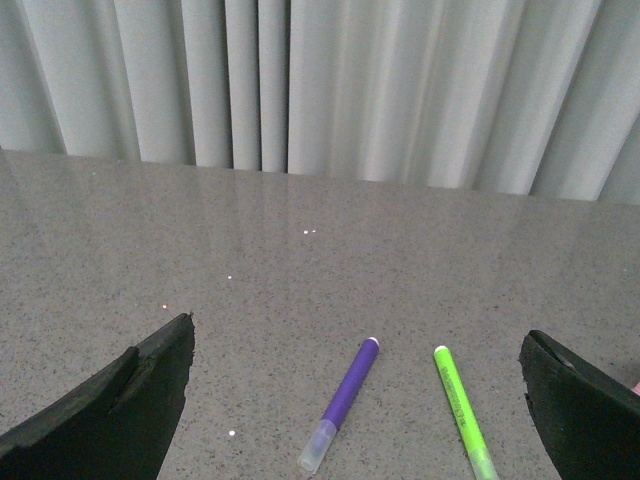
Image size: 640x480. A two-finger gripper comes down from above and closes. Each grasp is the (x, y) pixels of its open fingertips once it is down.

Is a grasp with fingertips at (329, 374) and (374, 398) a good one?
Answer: Yes

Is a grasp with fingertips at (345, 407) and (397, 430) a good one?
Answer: No

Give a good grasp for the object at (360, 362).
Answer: [[331, 376], [372, 394]]

